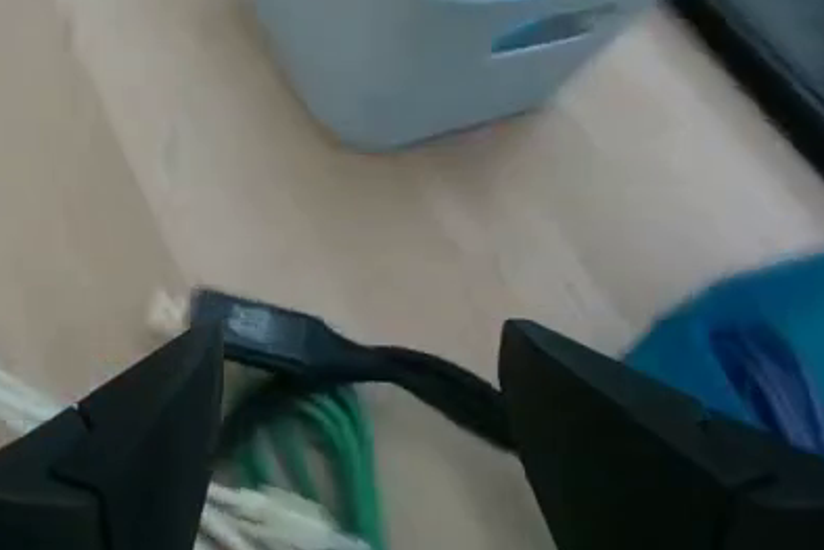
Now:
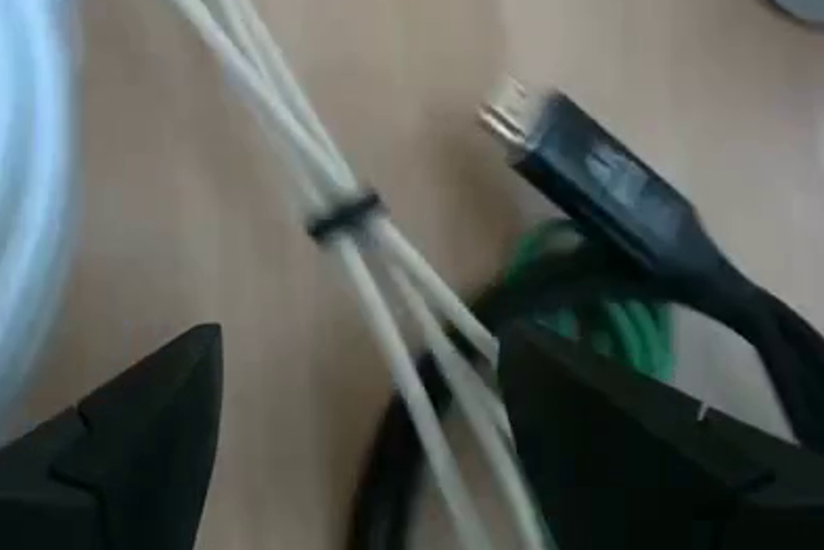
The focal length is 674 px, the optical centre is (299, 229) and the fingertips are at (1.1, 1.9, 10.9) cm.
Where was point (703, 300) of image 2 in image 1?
[353, 373]
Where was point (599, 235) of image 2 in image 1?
[262, 366]
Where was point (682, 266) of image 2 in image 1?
[319, 362]
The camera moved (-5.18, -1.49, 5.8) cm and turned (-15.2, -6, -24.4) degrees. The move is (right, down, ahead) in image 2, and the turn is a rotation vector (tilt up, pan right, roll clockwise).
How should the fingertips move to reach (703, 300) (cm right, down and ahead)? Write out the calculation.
Same point in image 1: (353, 373)
Lens distortion: small
With the camera's turn undone = (353, 373) rotated by (15.2, 6, 24.4) degrees = (395, 222)
Disparity in x = 395 − 703 = -308 px
Pixels from centre = 395 − 299 = 96 px
Depth = (focal length × move right − pixels from centre × move ahead) ÷ disparity = (674 × (-5.18) − 96 × 5.8) ÷ (-308) = (-3491.32 − 556.8) ÷ (-308) = -4048.12 ÷ (-308) = 13.1 cm
Right of the camera = (x − centre x) × depth ÷ focal length = (703 − 299) × 13.1 ÷ 674 = 7.9 cm
Down from the camera = (y − centre y) × depth ÷ focal length = (300 − 229) × 13.1 ÷ 674 = 1.4 cm
Offset = (right, down, depth) − fingertips = (7.9, 1.4, 13.1) − (1.1, 1.9, 10.9) = (6.8, -0.5, 2.2) cm
Between the fingers? no
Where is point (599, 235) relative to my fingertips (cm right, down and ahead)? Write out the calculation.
Same point in image 1: (262, 366)
Lens distortion: small
With the camera's turn undone = (262, 366) rotated by (15.2, 6, 24.4) degrees = (316, 178)
Disparity in x = 316 − 599 = -283 px
Pixels from centre = 316 − 299 = 17 px
Depth = (focal length × move right − pixels from centre × move ahead) ÷ disparity = (674 × (-5.18) − 17 × 5.8) ÷ (-283) = (-3491.32 − 98.6) ÷ (-283) = -3589.92 ÷ (-283) = 12.7 cm
Right of the camera = (x − centre x) × depth ÷ focal length = (599 − 299) × 12.7 ÷ 674 = 5.7 cm
Down from the camera = (y − centre y) × depth ÷ focal length = (235 − 229) × 12.7 ÷ 674 = 0.1 cm
Offset = (right, down, depth) − fingertips = (5.7, 0.1, 12.7) − (1.1, 1.9, 10.9) = (4.6, -1.8, 1.8) cm
Between the fingers? no
